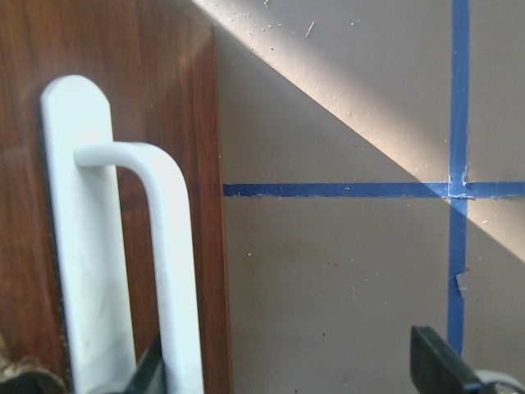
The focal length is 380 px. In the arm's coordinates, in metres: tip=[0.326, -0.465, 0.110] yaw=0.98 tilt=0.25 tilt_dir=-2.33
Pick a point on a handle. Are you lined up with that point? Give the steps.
Handle: at (83, 153)
Going straight down, the gripper lands at: (322, 270)
Gap right in the picture ≈ -0.057 m
Gap up in the picture ≈ 0.075 m
Picture right, in the arm's axes = (cos(yaw), sin(yaw)) = (cos(0.98), sin(0.98)) = (0.557, 0.830)
Picture up, in the arm's axes = (-sin(yaw), cos(yaw)) = (-0.830, 0.557)
Move = gap right · picture right + gap up · picture up = -0.057 · (0.557, 0.830) + 0.075 · (-0.830, 0.557) = (-0.094, -0.006) m
New position = tip + move = (0.326, -0.465) + (-0.094, -0.006) = (0.232, -0.471) m
Length of the move = √((-0.094)² + (-0.006)²) = 0.094 m
Lined up (within 0.02 m)? 0.094 ≥ 0.02, so no
